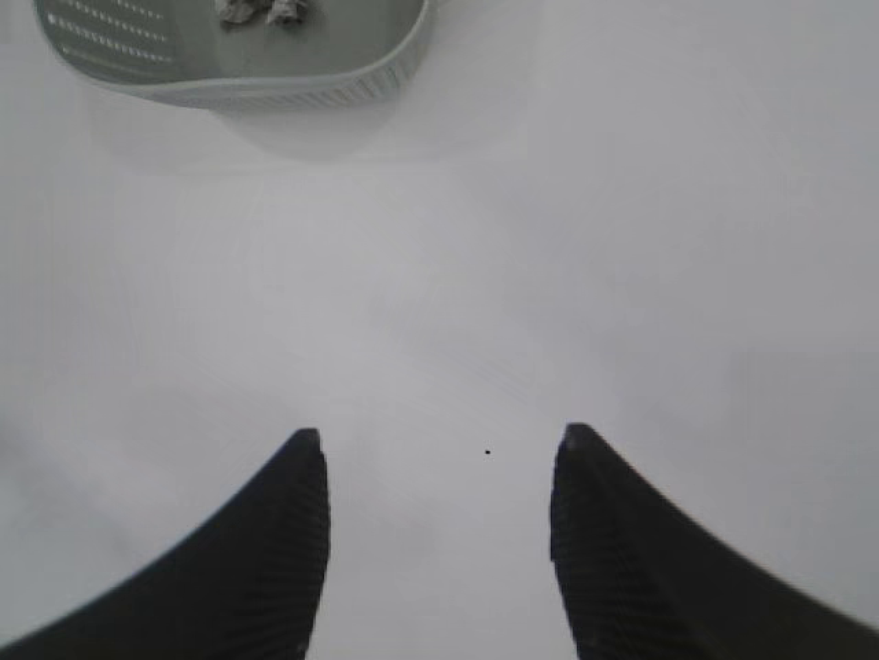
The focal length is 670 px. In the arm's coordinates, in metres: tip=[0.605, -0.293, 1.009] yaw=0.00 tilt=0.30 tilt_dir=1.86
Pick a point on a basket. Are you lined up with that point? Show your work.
Basket: at (166, 51)
Spot straight below the gripper: (465, 295)
Gap right in the image ≈ -0.141 m
Gap up in the image ≈ 0.115 m
Image right, in the arm's axes = (cos(yaw), sin(yaw)) = (cos(0.00), sin(0.00)) = (1.000, 0.000)
Image up, in the arm's axes = (-sin(yaw), cos(yaw)) = (0.000, 1.000)
Move = gap right × image right + gap up × image up = -0.141 × (1.000, 0.000) + 0.115 × (0.000, 1.000) = (-0.141, 0.115) m
New position = tip + move = (0.605, -0.293) + (-0.141, 0.115) = (0.464, -0.178) m
Distance to move = √((-0.141)² + 0.115²) = 0.182 m
Lined up (within 0.02 m)? 0.182 ≥ 0.02, so no
